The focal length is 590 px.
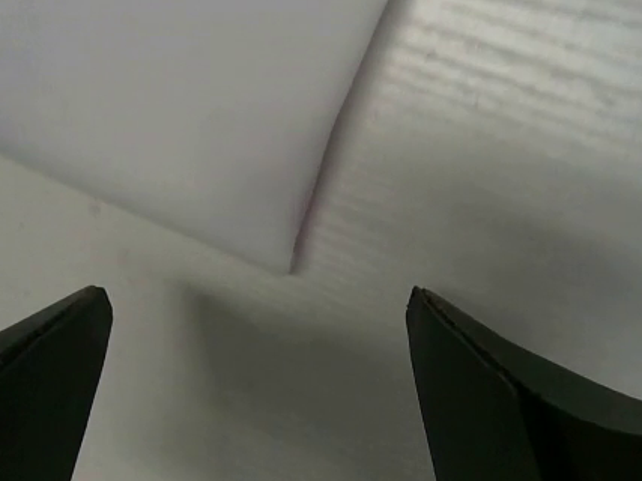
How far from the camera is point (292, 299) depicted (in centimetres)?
17.7

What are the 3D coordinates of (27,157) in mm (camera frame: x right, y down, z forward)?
(-99, -28, 192)

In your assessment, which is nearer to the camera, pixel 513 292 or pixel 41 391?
pixel 41 391

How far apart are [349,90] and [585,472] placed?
12.0 cm

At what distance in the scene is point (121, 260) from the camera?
190mm

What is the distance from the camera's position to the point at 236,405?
188 millimetres

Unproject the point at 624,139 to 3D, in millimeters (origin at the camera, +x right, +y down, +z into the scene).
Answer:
(75, -25, 149)

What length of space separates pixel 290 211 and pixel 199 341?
0.05 m

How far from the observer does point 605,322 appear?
0.16 m

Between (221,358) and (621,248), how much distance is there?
118 mm

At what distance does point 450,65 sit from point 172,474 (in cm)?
15.8

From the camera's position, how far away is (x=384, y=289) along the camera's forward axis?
170 mm

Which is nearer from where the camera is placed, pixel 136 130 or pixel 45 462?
pixel 45 462

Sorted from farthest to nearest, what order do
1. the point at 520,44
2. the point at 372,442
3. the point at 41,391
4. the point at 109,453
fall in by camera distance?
the point at 109,453, the point at 372,442, the point at 520,44, the point at 41,391

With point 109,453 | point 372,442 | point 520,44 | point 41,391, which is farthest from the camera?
point 109,453

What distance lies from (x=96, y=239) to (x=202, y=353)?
52 mm

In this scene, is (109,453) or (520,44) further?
(109,453)

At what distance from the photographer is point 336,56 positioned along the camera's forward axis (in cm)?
16.3

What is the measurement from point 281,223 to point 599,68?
0.302 ft

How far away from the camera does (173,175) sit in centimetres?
18.0

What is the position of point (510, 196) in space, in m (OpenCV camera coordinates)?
(0.050, -0.012, 0.158)

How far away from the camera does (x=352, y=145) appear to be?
0.543 feet

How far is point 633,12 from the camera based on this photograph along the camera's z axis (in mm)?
144
